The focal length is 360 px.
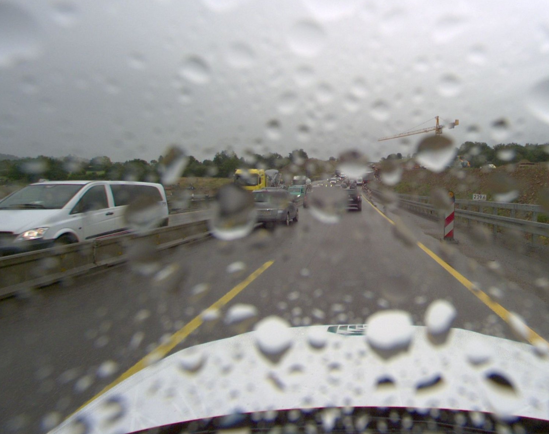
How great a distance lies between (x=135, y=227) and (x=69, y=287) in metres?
3.88

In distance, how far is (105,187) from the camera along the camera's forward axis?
10.1m

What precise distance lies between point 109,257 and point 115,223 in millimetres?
1909

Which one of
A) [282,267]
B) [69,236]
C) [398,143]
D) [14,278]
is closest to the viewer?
[14,278]

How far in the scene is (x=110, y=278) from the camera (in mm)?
8623

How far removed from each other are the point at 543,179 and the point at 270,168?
1868 centimetres

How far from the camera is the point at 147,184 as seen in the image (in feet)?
38.8

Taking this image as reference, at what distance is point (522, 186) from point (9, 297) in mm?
26978

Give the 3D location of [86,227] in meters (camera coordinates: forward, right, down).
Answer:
(9.22, -4.07, 0.18)

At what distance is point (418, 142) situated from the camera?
987cm

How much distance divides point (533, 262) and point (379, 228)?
74.5 ft

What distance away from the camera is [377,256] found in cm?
796

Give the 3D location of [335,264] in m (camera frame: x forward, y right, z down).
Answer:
(7.37, 1.30, 0.96)

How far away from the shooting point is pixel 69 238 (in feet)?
29.1

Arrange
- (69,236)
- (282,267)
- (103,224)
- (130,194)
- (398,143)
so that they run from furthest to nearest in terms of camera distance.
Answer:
(398,143) → (130,194) → (103,224) → (69,236) → (282,267)

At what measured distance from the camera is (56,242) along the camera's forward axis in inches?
340

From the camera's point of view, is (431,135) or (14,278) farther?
(431,135)

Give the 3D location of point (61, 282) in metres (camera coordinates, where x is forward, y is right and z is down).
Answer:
(7.14, -3.49, 1.05)

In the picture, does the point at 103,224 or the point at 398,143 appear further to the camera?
the point at 398,143

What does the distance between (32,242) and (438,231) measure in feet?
31.6

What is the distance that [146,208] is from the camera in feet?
37.8

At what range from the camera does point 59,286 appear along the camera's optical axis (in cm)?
699

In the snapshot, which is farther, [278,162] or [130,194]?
[278,162]
